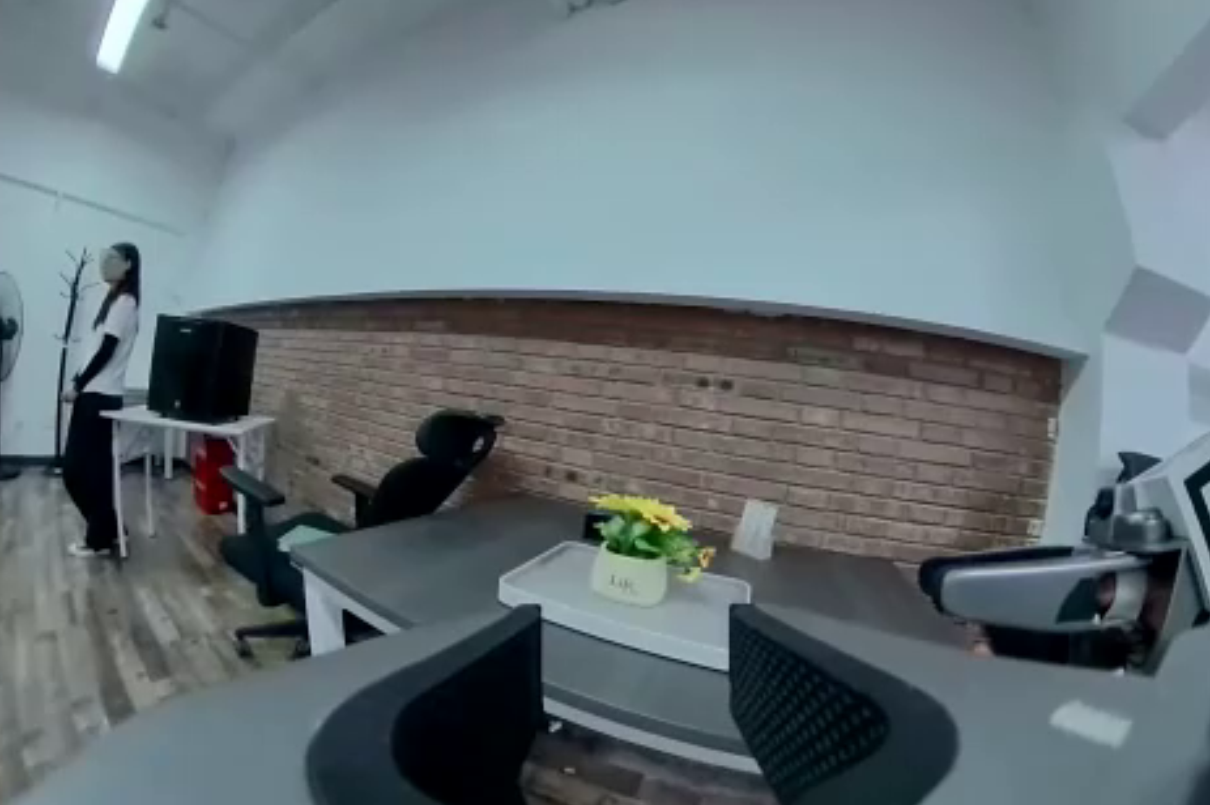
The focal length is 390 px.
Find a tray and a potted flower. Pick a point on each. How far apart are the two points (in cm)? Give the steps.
Tray: pixel (686, 628), depth ~ 54.6 cm
Potted flower: pixel (644, 537), depth ~ 60.1 cm
Difference in the image plane ~ 14.2 cm
Depth difference = 60.1 - 54.6 = 5.5 cm
Straight-line distance = sqrt(difference in the image plane**2 + depth difference**2) = sqrt(14.2**2 + 5.5**2) = 15.2 cm
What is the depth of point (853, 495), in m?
1.03
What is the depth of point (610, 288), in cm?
110.6
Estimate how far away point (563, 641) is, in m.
0.50
